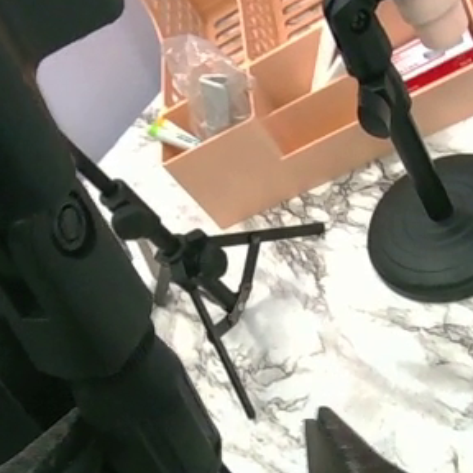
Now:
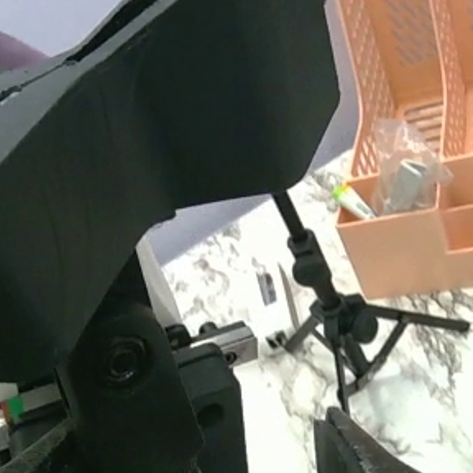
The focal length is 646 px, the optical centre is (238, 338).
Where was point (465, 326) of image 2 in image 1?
[320, 227]
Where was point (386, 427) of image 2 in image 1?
[270, 353]
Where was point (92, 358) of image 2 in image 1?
moved
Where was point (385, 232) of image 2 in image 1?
[213, 156]
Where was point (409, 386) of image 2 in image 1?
[282, 305]
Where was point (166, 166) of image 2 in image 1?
moved
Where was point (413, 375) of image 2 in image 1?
[283, 292]
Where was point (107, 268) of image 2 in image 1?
moved
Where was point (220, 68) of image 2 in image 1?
out of view
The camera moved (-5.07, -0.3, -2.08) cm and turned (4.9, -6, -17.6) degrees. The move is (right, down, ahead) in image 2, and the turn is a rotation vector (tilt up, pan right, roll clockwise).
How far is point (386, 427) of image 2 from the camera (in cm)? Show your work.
In image 1: (270, 353)
Lens distortion: small
With the camera's turn undone = (270, 353) rotated by (-4.9, 6, 17.6) degrees = (323, 428)
Shift in x = 323 - 386 = -63 px
Pixels from centre = 323 - 238 = 85 px
Depth = (focal length × move right - pixels from centre × move ahead) / shift = (646 × (-5.07) - 85 × (-2.08)) / (-63) = (-3275.22 - (-176.8)) / (-63) = -3098.42 / (-63) = 49.2 cm
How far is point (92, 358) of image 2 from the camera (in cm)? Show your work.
In image 1: it moved, so can't triangulate
Depth by eye ≈ 11.5 cm
